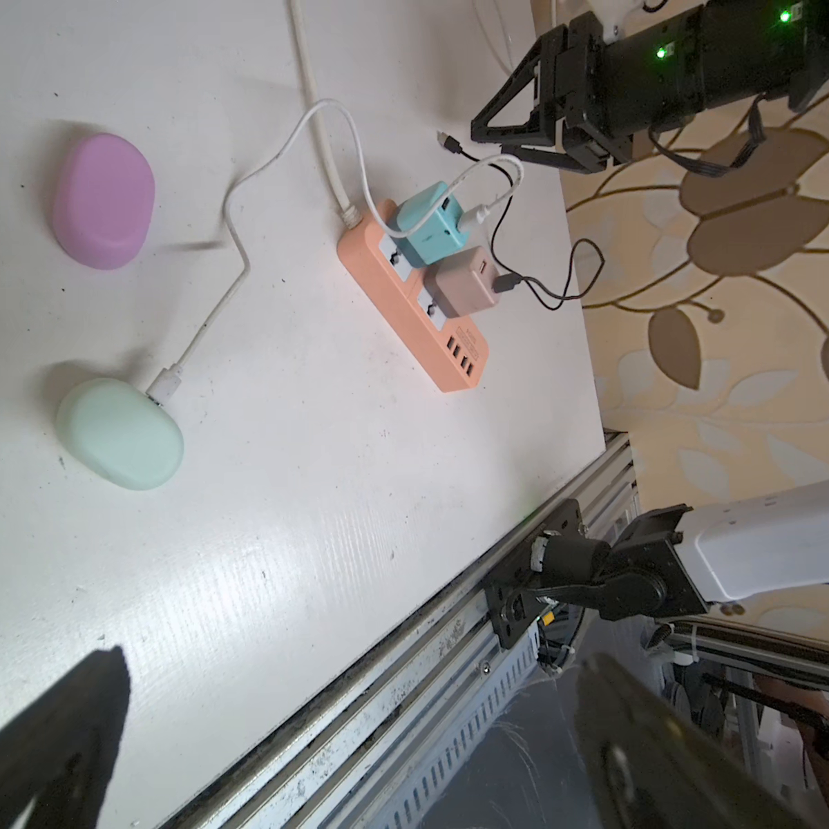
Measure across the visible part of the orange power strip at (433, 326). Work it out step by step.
True size: about 16.0 cm
Opposite edges: (356, 227), (477, 383)
Size in the image = sqrt((477 - 356)^2 + (383 - 227)^2) = 197 px
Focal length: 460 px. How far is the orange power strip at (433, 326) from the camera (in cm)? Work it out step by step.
Depth = focal length * true size / size in the image = 460 * 16.0 / 197 = 37.4 cm
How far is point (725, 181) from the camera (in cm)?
55.3
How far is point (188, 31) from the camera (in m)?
0.280
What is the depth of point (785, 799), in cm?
100.8
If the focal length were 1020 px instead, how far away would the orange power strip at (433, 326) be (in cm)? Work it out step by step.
Depth = focal length * true size / size in the image = 1020 * 16.0 / 197 = 82.8 cm
